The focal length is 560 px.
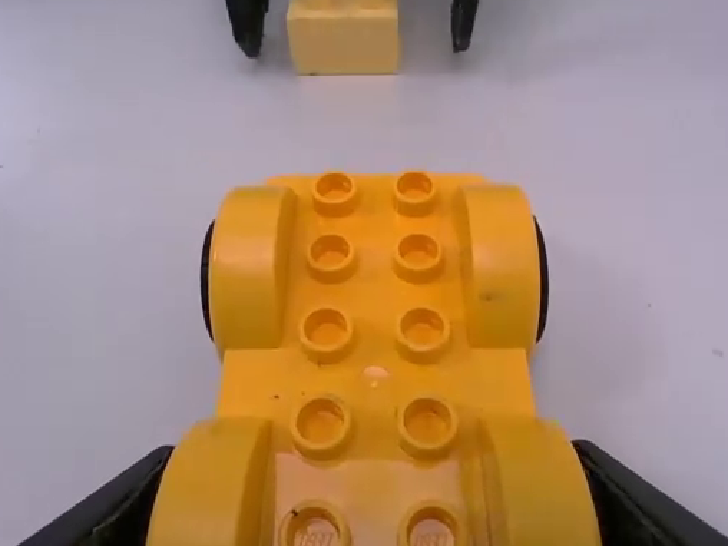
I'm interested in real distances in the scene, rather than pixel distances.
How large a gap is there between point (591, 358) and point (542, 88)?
0.09 m

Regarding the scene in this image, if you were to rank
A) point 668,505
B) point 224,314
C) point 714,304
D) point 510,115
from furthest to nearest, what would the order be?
point 510,115 → point 714,304 → point 224,314 → point 668,505

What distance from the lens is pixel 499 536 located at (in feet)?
0.23

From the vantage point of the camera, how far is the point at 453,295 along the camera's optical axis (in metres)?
0.10

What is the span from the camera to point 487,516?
0.07 m

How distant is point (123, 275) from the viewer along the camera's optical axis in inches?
5.17

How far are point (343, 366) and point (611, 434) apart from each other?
0.05 m

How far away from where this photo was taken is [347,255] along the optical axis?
0.336ft

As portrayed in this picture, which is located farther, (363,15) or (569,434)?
(363,15)

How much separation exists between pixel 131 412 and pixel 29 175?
8.1 centimetres

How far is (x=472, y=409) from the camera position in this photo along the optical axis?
0.289 feet

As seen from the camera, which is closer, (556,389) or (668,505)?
(668,505)

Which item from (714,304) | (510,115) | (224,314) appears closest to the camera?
(224,314)

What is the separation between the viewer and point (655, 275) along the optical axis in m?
0.13

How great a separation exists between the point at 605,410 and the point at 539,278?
0.109ft

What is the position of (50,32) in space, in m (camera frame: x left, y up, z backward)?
(0.108, 0.083, -0.193)

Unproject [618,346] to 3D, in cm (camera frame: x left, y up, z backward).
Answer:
(-5.3, -1.5, -11.6)

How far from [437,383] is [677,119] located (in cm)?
11.8

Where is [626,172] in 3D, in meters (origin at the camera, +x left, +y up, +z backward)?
(-0.069, 0.026, -0.145)

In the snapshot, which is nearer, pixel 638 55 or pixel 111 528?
pixel 111 528

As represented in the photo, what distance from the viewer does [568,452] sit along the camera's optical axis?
7.4 centimetres

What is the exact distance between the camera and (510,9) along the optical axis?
0.630 ft

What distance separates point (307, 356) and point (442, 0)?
15.5cm
